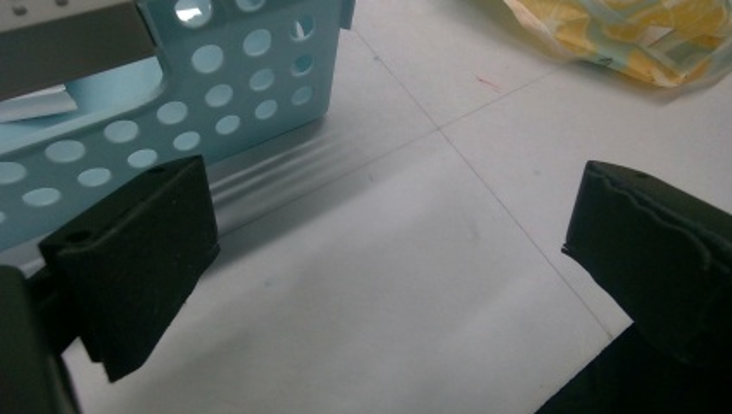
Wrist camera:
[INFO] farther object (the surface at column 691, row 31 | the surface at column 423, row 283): The surface at column 691, row 31.
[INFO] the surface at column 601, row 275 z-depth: 79 millimetres.
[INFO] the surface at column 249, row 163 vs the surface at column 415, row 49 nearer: The surface at column 249, row 163.
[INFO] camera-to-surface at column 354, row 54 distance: 187 millimetres.
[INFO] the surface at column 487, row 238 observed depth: 151 millimetres.
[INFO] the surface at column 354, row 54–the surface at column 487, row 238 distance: 111 millimetres.
